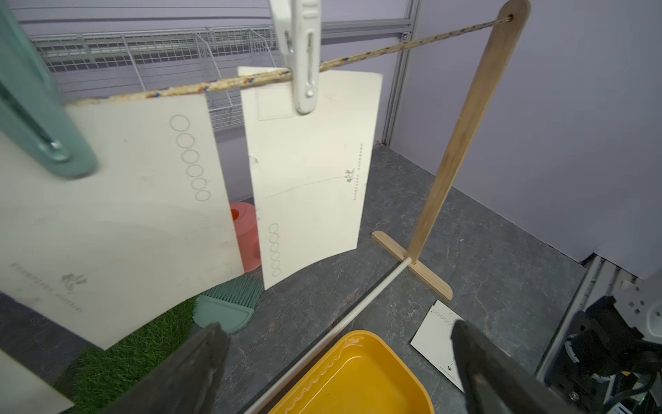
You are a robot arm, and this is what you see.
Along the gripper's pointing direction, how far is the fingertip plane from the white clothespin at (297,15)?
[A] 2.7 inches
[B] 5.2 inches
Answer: A
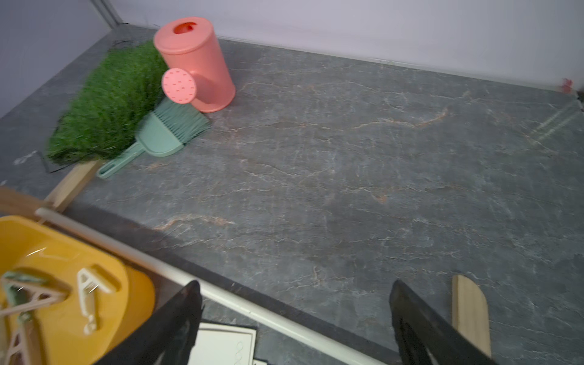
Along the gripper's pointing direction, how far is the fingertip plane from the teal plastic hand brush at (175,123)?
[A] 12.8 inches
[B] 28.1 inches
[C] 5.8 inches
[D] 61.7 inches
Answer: A
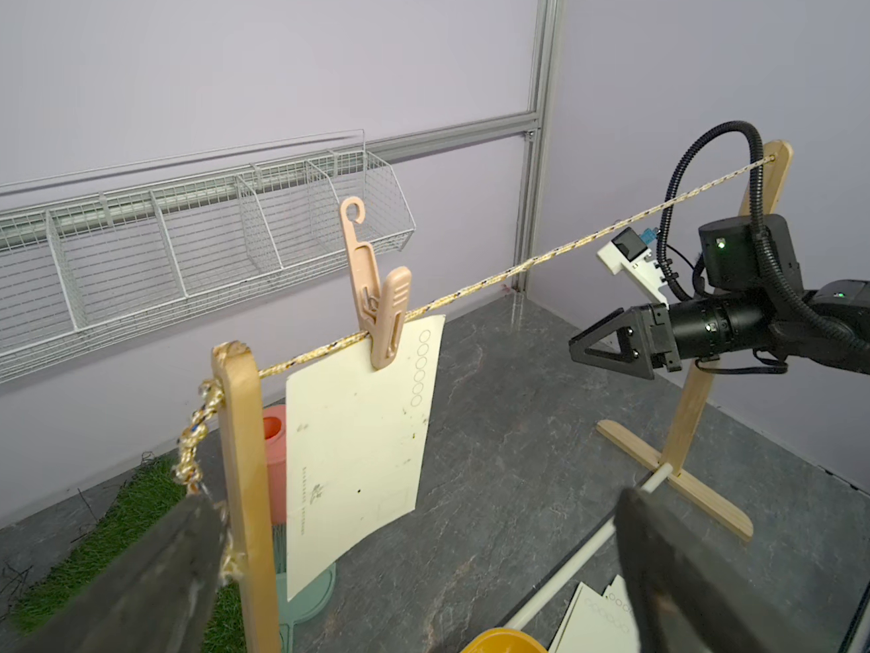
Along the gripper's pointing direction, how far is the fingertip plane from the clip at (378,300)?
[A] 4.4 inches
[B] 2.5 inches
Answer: A
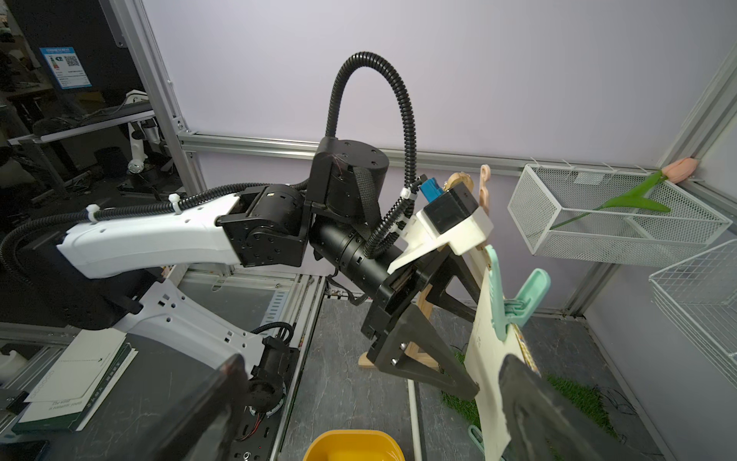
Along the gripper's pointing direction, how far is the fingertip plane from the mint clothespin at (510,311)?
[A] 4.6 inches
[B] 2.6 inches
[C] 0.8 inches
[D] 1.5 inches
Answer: B
